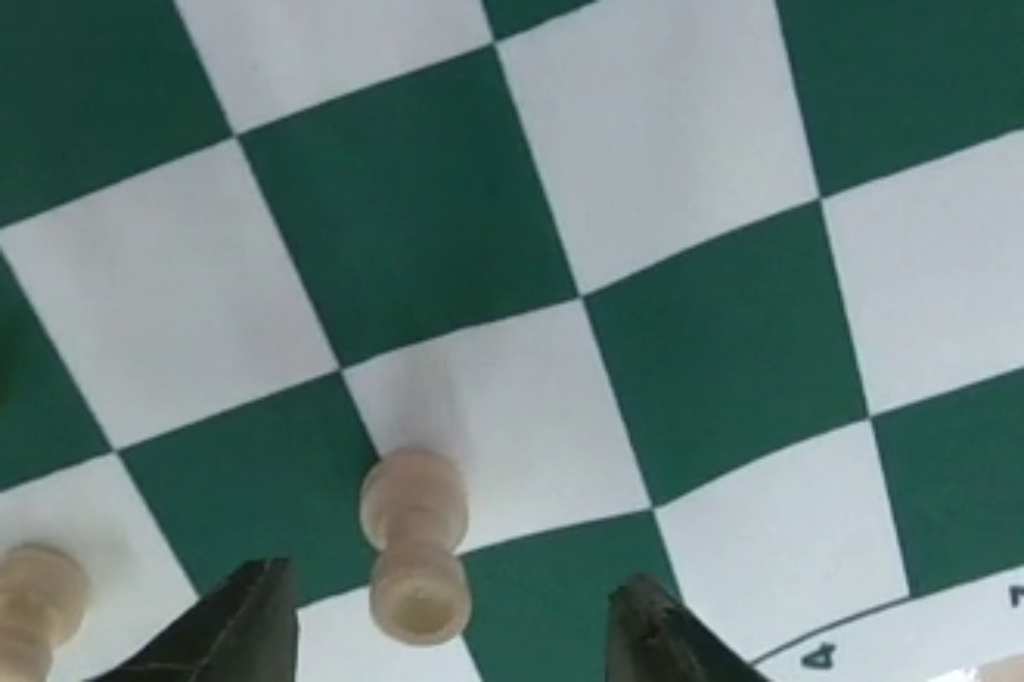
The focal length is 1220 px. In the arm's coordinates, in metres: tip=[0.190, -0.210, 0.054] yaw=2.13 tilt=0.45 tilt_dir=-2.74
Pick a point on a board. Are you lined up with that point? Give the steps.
Board: pixel (643, 106)
Spot straight below the gripper: (433, 524)
Error right in the image ~ 0.030 m
Error up in the image ~ 0.053 m
Image right, in the arm's axes = (cos(yaw), sin(yaw)) = (cos(2.13), sin(2.13)) = (-0.531, 0.848)
Image up, in the arm's axes = (-sin(yaw), cos(yaw)) = (-0.848, -0.531)
Move = error right * image right + error up * image up = 0.030 * (-0.531, 0.848) + 0.053 * (-0.848, -0.531) = (-0.061, -0.003) m
New position = tip + move = (0.190, -0.210) + (-0.061, -0.003) = (0.129, -0.213) m
Distance to move = sqrt((-0.061)**2 + (-0.003)**2) = 0.061 m
Lined up (within 0.02 m)? 0.061 >= 0.02, so no
